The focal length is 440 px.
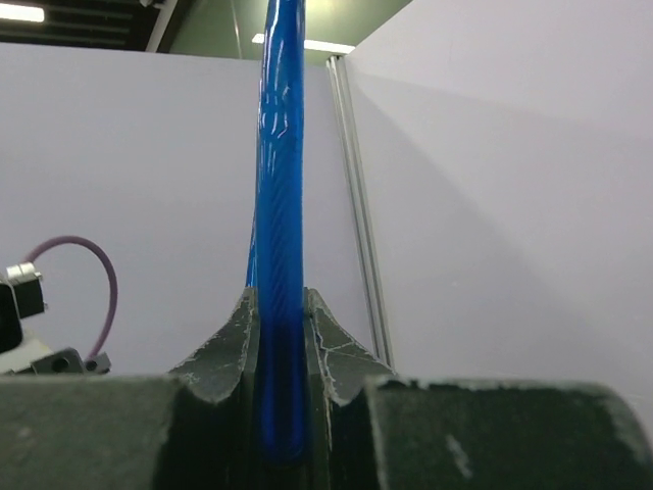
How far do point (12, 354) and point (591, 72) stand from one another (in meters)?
0.704

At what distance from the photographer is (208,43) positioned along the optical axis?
2.127 m

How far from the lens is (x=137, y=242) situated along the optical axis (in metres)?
0.775

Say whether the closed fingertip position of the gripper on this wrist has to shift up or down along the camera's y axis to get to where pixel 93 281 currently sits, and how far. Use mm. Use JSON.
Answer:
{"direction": "down", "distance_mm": 46}

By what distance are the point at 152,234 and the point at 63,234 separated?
0.483 feet

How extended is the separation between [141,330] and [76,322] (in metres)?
0.109

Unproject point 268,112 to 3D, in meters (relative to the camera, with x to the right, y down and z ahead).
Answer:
(-0.015, -0.034, 0.113)

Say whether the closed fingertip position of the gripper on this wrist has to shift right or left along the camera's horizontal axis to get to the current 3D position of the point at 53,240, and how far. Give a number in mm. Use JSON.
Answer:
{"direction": "left", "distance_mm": 440}

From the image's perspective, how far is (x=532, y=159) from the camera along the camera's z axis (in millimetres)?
688

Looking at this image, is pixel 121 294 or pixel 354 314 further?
pixel 354 314

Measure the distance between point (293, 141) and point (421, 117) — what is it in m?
0.799

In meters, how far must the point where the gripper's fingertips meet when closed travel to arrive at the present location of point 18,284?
0.164

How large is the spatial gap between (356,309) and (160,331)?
1.422ft

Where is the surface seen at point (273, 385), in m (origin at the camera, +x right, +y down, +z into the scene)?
(-0.013, 0.034, 0.105)

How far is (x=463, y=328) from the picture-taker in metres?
0.837

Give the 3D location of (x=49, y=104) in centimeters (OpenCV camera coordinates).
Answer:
(-47.8, -24.2, 71.9)

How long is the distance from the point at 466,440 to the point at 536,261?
29.10 inches

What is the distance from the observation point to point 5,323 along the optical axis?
0.217m

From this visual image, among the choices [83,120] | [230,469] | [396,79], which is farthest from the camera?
[396,79]

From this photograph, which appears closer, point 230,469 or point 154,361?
point 230,469

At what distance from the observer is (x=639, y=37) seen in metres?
0.560

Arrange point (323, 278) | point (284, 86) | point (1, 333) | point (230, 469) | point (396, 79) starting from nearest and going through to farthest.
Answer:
point (230, 469)
point (284, 86)
point (1, 333)
point (396, 79)
point (323, 278)

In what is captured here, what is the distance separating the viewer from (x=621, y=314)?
2.011ft

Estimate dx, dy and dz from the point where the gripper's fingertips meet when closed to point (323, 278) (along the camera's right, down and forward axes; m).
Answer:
(0.007, 0.056, 0.832)

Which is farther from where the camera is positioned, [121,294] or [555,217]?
[121,294]

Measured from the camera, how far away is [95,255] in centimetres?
73.4

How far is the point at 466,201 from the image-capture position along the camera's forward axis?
31.35 inches
